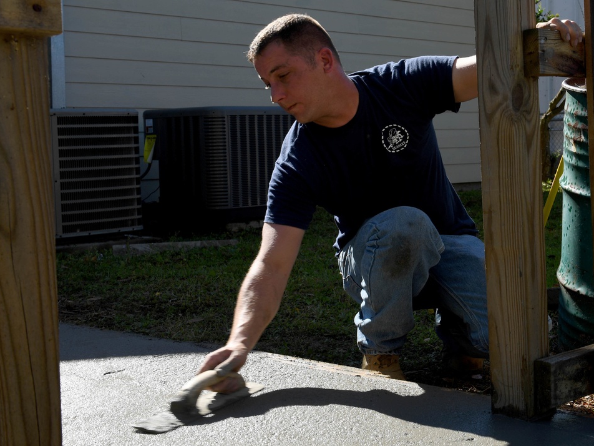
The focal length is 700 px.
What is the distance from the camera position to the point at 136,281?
4504mm

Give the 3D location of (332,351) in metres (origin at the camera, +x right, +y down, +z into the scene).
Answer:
(0.16, 0.59, 3.17)

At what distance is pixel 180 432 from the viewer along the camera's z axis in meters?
1.95

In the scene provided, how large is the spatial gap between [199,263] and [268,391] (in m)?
2.79

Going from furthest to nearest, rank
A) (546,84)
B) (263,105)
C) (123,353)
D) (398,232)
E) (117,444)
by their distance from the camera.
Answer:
(546,84), (263,105), (123,353), (398,232), (117,444)

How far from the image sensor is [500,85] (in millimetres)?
1878

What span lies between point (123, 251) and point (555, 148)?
931cm

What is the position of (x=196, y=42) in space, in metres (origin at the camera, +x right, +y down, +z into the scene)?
(-1.04, -1.87, 7.20)

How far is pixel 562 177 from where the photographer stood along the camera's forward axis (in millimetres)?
2897

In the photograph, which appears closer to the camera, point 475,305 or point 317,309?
point 475,305

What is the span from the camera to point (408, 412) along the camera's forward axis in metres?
2.07

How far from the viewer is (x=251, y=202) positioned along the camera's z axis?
21.0 feet

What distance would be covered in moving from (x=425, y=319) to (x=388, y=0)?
6.40 m

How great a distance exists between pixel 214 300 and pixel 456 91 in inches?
80.1

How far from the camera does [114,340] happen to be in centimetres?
315

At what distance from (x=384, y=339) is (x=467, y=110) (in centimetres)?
794

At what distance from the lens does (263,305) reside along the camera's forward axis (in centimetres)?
226

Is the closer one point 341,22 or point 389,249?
point 389,249

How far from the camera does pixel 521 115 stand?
1885 millimetres

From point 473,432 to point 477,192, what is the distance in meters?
7.82

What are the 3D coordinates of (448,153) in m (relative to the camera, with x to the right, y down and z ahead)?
(2.11, -0.97, 9.69)

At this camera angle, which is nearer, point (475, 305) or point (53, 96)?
point (475, 305)

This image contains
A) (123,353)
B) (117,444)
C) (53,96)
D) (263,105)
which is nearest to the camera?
(117,444)
